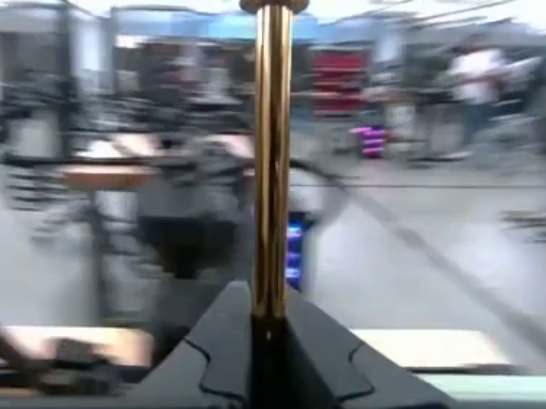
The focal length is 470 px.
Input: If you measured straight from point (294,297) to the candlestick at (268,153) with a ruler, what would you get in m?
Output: Around 0.03 m.
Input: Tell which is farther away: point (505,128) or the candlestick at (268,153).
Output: That would be point (505,128).
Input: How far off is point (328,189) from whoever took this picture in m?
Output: Somewhere near 5.04 m.
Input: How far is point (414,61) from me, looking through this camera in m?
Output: About 5.43 m from the camera.
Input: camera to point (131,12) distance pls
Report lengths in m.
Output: Its depth is about 4.33 m.
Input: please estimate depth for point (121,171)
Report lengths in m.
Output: The depth is 1.65 m.
